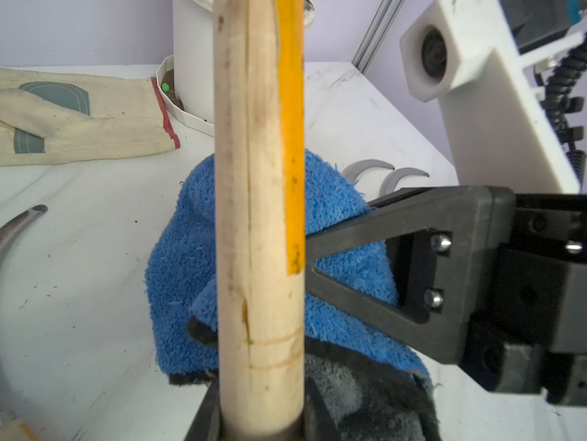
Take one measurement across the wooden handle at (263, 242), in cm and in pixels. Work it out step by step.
True span ~ 2.1 cm
Endpoints: (216, 242), (304, 242)
Apparent span = 304 - 216 = 88 px
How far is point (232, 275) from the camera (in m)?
0.064
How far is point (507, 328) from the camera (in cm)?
10.0
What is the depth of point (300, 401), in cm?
7.4
